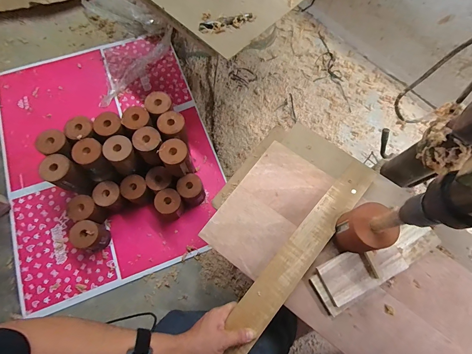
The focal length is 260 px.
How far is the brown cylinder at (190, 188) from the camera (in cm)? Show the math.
Edge pixels: (183, 176), (200, 204)
True size ≈ 10.5 cm
Size in pixels = √((200 - 183)² + (204 - 176)²) = 33 px
Distance = focal length × true size / size in pixels = 260 × 10.5 / 33 = 82.7 cm
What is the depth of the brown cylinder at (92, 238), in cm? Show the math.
Edge pixels: (68, 235), (111, 235)
True size ≈ 13.0 cm
Size in pixels = 111 - 68 = 43 px
Distance = focal length × true size / size in pixels = 260 × 13.0 / 43 = 78.6 cm
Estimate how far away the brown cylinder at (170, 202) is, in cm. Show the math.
Edge pixels: (168, 188), (168, 220)
True size ≈ 10.4 cm
Size in pixels = 220 - 188 = 32 px
Distance = focal length × true size / size in pixels = 260 × 10.4 / 32 = 84.5 cm
